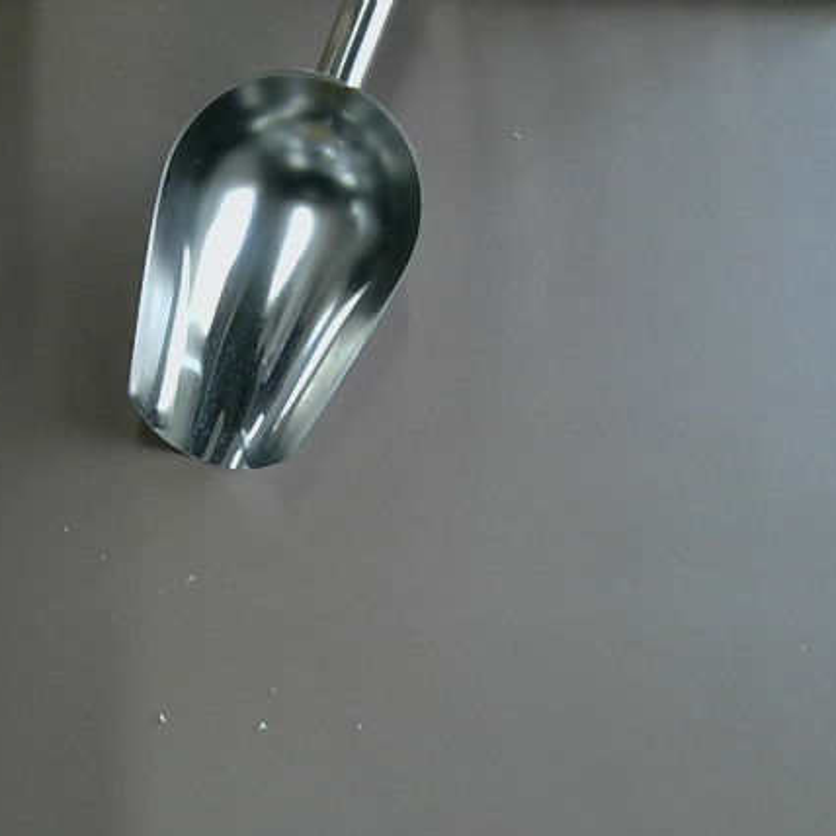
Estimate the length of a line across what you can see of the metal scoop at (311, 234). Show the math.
True span ≈ 9.5 cm
Edges: (158, 196), (406, 258)
Span in the image = √((406 - 158)² + (258 - 196)²) = 256 px
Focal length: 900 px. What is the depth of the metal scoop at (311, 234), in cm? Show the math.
Distance from the camera = focal length × true span / span in the image = 900 × 9.5 / 256 = 33.4 cm
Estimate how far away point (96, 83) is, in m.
0.372
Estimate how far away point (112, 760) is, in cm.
35.3
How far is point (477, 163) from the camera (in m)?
0.376
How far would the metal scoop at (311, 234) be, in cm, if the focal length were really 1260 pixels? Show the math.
Distance from the camera = focal length × true span / span in the image = 1260 × 9.5 / 256 = 46.8 cm
